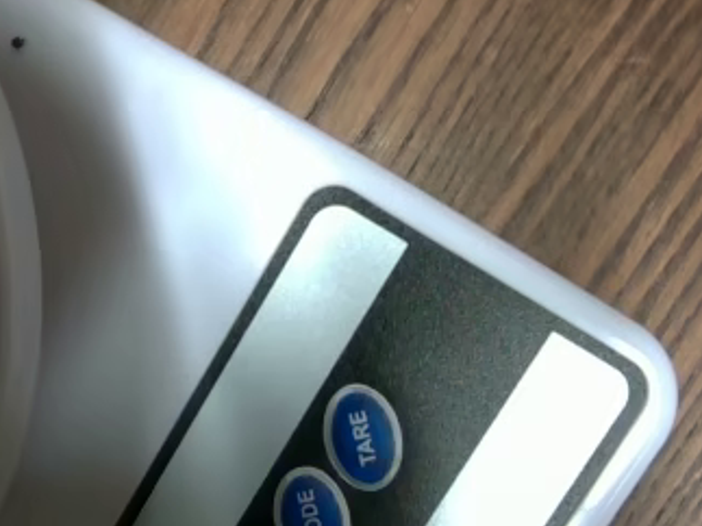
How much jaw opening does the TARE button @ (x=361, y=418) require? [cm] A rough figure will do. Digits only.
1
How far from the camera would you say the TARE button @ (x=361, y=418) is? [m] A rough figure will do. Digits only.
0.10
